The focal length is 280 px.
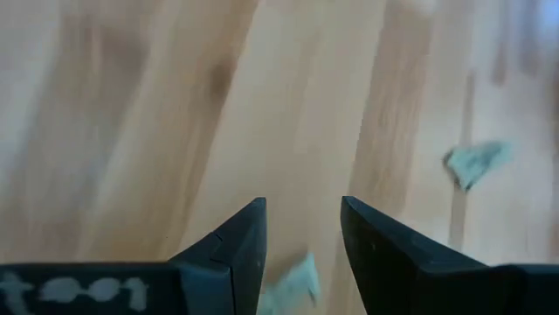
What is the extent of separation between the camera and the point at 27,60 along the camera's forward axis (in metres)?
0.12

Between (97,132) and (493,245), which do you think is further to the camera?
(493,245)

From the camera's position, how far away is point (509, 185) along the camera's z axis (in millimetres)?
237

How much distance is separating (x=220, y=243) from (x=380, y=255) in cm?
4.1

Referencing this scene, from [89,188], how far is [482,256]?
0.26 metres

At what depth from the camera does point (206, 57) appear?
0.15 m

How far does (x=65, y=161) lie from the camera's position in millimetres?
124

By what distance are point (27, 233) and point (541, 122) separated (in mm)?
387

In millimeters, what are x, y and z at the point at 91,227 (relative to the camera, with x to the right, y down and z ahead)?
(-85, 30, 125)

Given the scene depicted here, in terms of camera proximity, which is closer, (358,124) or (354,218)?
(354,218)

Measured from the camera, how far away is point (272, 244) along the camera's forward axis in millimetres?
155

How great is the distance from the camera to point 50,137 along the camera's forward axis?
122mm

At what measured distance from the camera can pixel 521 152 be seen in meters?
0.25

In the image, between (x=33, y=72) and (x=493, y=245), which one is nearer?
(x=33, y=72)

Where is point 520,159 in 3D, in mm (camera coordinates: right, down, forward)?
(210, -1, 246)

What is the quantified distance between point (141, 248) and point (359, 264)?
10.0 centimetres

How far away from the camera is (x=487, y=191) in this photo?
226mm

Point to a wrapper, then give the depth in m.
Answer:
[290, 284], 0.156 m
